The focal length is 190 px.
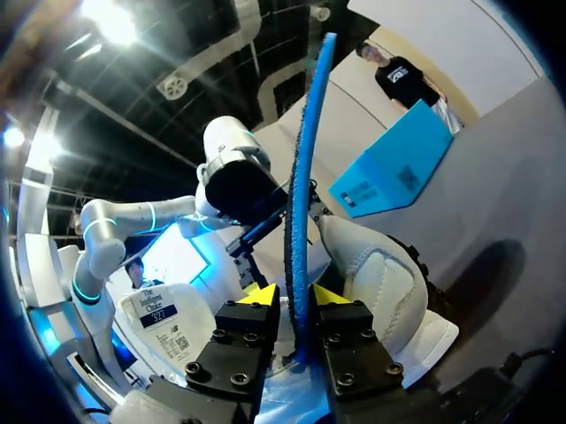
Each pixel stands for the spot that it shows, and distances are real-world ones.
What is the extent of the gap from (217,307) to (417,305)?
2.143 m

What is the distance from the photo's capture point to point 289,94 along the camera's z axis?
176.47 inches

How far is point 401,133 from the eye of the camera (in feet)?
1.078

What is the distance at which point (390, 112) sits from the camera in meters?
1.576

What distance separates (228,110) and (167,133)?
166.0cm

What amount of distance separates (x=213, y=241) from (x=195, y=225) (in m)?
1.491

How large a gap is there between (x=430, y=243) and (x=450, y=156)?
0.895ft

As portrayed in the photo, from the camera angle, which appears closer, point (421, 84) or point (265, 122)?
point (421, 84)

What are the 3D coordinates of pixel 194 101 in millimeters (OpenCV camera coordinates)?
(-2260, -2602, 3111)

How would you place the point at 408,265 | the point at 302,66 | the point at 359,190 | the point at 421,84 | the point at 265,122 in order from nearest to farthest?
the point at 408,265 → the point at 359,190 → the point at 421,84 → the point at 302,66 → the point at 265,122

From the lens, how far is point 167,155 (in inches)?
146.63

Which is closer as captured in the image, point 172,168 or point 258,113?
point 172,168

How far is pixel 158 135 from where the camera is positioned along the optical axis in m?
3.125

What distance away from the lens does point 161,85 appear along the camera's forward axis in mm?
2545

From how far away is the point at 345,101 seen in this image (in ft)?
5.579

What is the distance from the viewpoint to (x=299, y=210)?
8.2 cm

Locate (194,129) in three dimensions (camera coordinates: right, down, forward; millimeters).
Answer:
(-2539, -2212, 3802)
